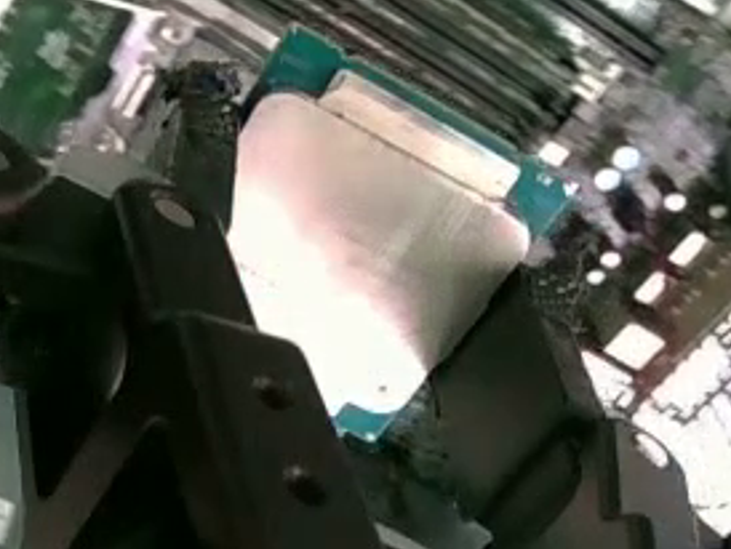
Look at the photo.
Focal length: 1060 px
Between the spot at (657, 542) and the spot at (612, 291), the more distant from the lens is the spot at (612, 291).
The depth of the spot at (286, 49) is 5 inches.
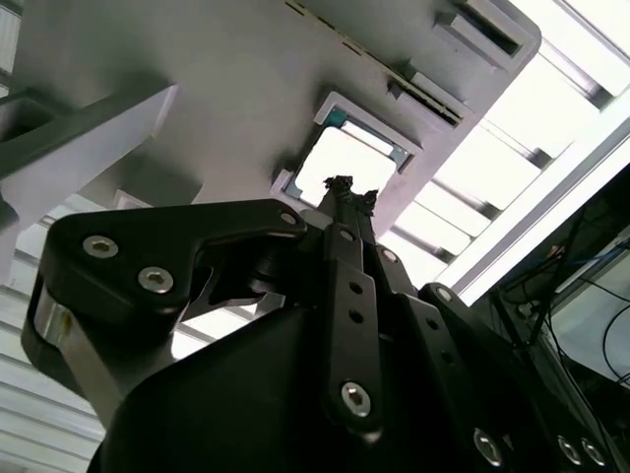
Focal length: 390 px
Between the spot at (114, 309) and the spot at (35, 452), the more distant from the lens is the spot at (35, 452).
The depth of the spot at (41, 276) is 3 inches.
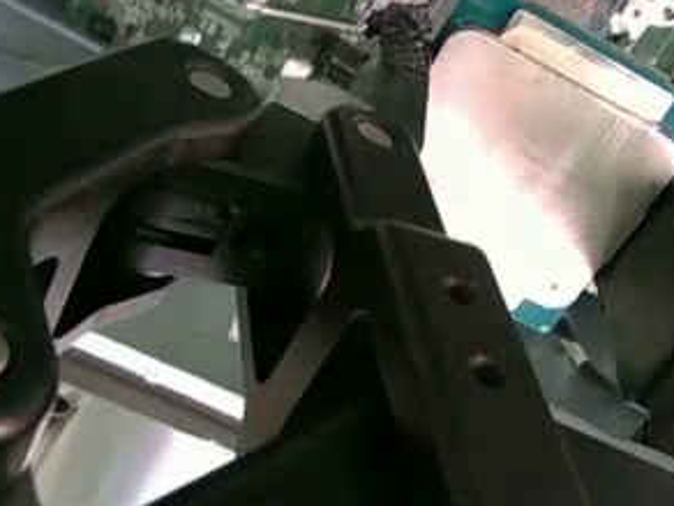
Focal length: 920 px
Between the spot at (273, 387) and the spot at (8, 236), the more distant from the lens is the spot at (273, 387).
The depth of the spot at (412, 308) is 3 inches.
